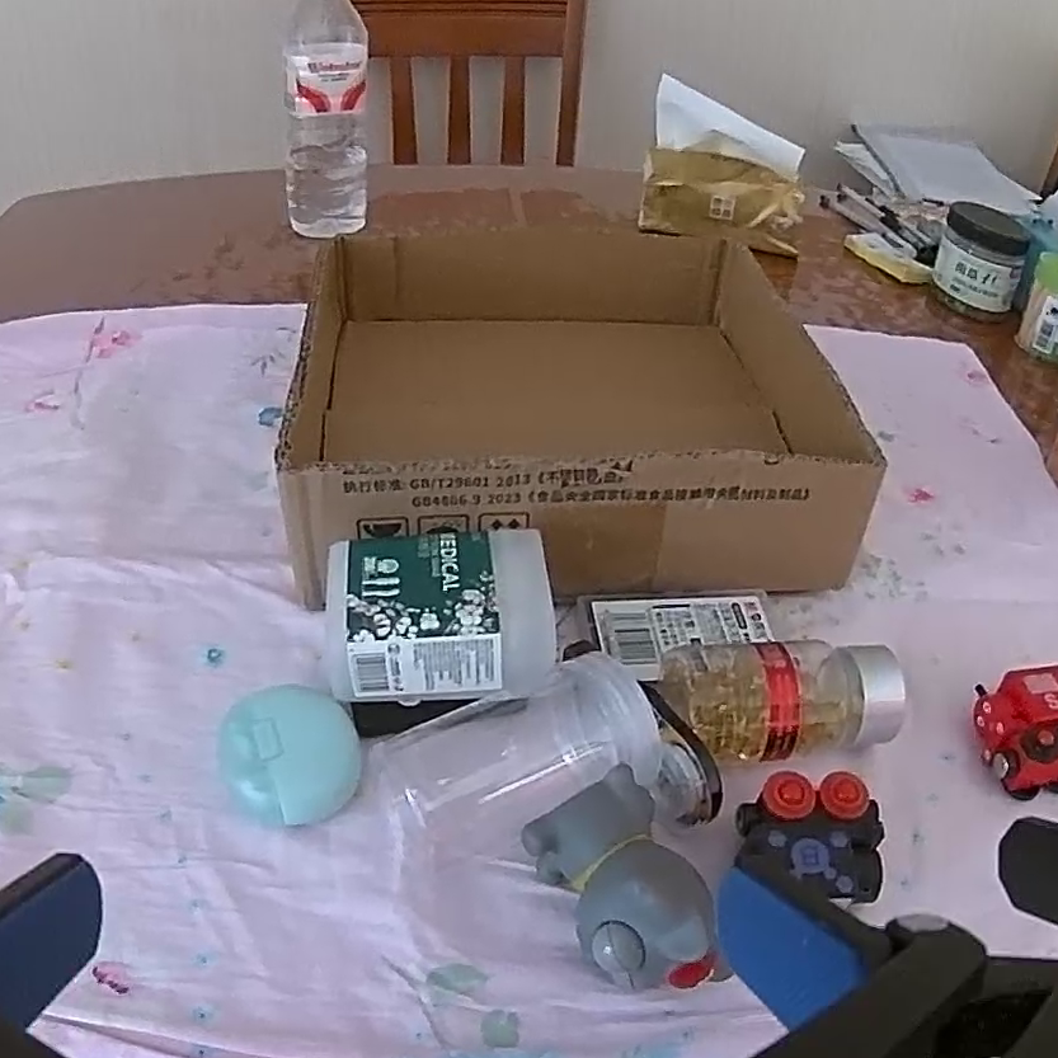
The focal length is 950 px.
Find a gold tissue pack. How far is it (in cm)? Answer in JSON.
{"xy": [722, 188], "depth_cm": 64.9}
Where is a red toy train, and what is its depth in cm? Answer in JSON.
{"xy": [1035, 730], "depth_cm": 32.5}
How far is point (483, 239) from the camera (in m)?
0.53
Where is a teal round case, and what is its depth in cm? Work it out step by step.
Position in the image: (286, 756)
Edges: (219, 756), (362, 756)
Apparent size = 362 - 219 = 143 px
Actual size ≈ 5.2 cm
Depth = focal length · actual size / apparent size = 950 · 5.2 / 143 = 34.5 cm
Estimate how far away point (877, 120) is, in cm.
128.4
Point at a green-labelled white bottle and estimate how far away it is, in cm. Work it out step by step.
Position in the image: (442, 614)
Edges: (329, 623), (554, 612)
Apparent size = √((554 - 329)² + (623 - 612)²) = 225 px
Actual size ≈ 8.1 cm
Depth = focal length · actual size / apparent size = 950 · 8.1 / 225 = 34.2 cm
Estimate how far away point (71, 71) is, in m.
1.25
